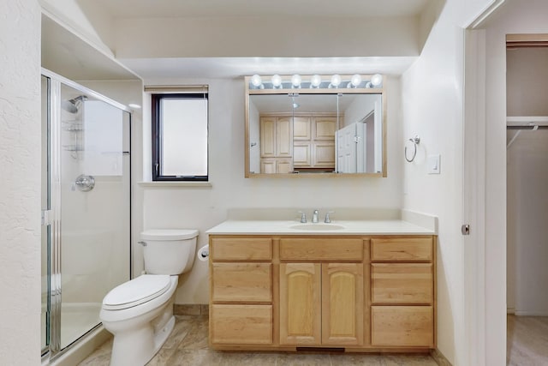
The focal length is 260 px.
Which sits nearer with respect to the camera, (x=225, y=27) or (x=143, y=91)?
(x=225, y=27)

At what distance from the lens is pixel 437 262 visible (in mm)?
1611

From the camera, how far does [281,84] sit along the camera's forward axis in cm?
212

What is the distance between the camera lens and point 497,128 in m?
1.37

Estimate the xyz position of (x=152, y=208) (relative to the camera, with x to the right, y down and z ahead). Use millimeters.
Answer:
(-1049, 222, 2240)

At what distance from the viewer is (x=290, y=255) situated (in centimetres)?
167

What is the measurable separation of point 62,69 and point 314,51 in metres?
1.93

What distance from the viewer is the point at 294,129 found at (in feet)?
6.96

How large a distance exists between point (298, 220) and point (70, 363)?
69.5 inches

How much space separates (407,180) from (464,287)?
0.89m

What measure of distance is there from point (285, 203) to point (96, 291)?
1.62 metres

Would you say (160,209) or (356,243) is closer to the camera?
(356,243)

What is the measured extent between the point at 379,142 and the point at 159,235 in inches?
74.7

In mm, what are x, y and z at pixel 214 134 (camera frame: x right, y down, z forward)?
(-512, -420, 2225)

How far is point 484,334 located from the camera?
1.35m

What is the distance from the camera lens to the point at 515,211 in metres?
2.09

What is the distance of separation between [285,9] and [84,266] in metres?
2.33

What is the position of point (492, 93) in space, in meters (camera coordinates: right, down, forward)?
(1.16, -0.47, 1.37)

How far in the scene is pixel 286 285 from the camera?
1661mm

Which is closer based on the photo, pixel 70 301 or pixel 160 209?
pixel 70 301

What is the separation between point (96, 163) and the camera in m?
2.02
